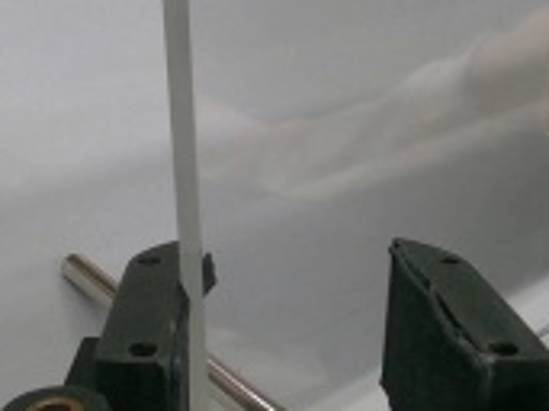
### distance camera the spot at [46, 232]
15.2 cm

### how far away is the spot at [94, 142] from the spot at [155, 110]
2.2 cm

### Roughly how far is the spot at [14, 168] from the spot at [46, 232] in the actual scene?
2.0 cm

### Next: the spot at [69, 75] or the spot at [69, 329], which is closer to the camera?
the spot at [69, 329]

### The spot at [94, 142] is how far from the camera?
17.5 cm

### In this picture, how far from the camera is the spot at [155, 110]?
19.0 cm

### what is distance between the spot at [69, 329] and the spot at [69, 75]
7.8 cm

